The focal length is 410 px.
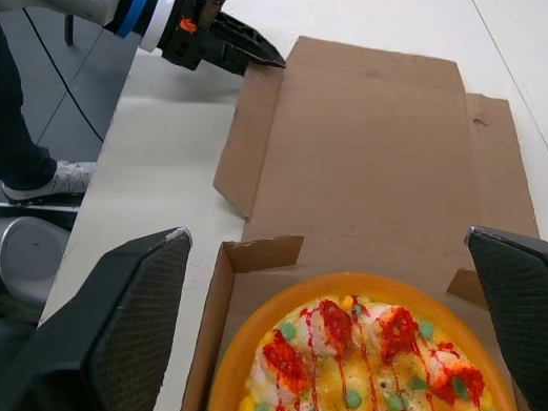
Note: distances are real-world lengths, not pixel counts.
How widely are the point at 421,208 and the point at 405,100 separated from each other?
122 millimetres

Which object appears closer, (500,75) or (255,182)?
(255,182)

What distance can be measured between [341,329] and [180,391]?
0.096 meters

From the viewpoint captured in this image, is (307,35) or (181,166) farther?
(307,35)

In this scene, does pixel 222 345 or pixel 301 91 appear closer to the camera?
pixel 222 345

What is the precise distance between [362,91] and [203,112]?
14.7 centimetres

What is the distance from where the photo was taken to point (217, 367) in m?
0.237

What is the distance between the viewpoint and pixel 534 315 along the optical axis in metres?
0.073

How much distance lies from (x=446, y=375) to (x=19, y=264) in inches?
16.18

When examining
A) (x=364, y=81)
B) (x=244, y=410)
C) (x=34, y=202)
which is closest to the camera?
(x=244, y=410)

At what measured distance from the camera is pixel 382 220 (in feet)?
0.985

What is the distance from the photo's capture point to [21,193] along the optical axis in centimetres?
93.4

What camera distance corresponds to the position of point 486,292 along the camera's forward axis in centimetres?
9.3

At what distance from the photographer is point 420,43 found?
434mm

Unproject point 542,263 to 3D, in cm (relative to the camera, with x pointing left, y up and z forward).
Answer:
(-4.8, -1.0, 7.1)

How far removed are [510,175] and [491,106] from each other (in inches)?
3.32

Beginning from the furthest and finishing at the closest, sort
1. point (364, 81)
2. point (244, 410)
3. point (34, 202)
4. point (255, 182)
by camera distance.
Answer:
1. point (34, 202)
2. point (364, 81)
3. point (255, 182)
4. point (244, 410)

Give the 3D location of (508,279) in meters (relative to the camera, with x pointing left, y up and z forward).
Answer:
(-0.049, -0.015, 0.083)

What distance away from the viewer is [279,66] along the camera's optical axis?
0.372 meters

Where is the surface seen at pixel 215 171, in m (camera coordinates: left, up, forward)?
(0.045, 0.026, 0.321)

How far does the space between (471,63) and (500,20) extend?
11.6 cm

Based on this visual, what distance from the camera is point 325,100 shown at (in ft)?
1.211

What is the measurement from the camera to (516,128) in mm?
366
